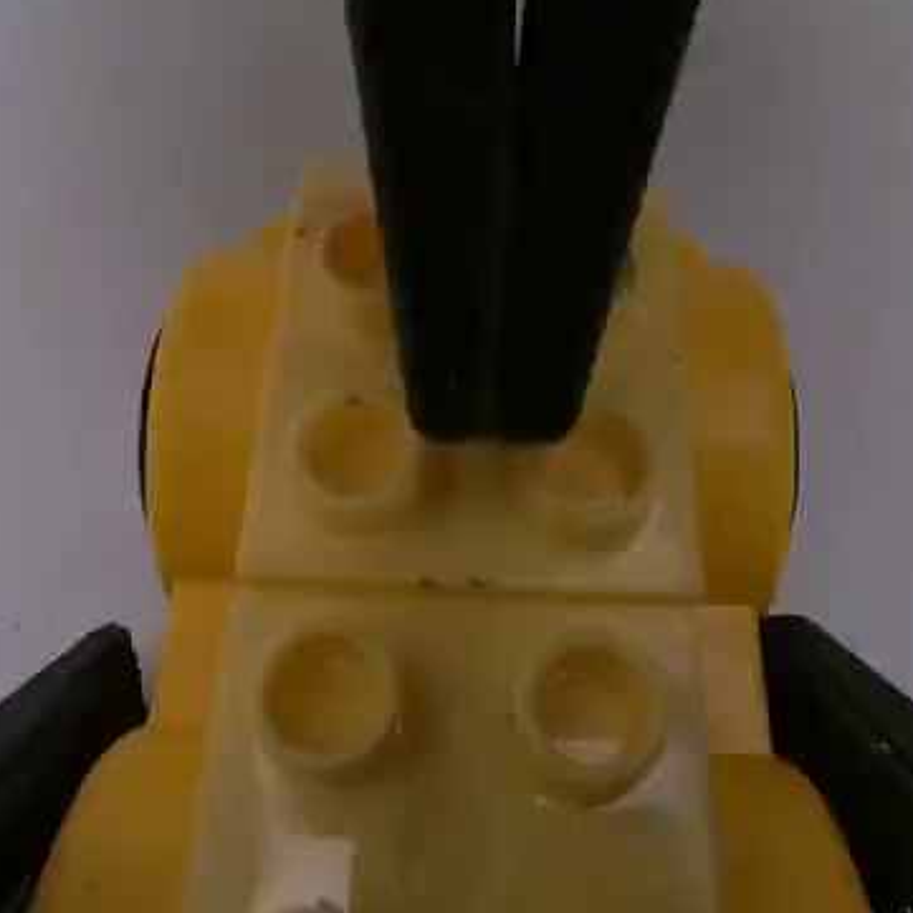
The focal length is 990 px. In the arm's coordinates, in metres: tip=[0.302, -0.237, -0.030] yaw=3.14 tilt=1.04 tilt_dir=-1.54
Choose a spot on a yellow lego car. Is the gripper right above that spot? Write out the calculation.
Yellow lego car: at (456, 550)
Where the gripper would land: (451, 676)
Offset right in the image ≈ 0.002 m
Offset up in the image ≈ 0.000 m
Image right, in the arm's axes = (cos(yaw), sin(yaw)) = (cos(3.14), sin(3.14)) = (-1.000, 0.002)
Image up, in the arm's axes = (-sin(yaw), cos(yaw)) = (-0.002, -1.000)
Move = offset right × image right + offset up × image up = 0.002 × (-1.000, 0.002) + 0.000 × (-0.002, -1.000) = (-0.002, 0.000) m
Target = tip + move = (0.302, -0.237) + (-0.002, 0.000) = (0.300, -0.237) m
Distance to move = √((-0.002)² + 0.000²) = 0.002 m
Lined up (within 0.02 m)? 0.002 < 0.02, so yes
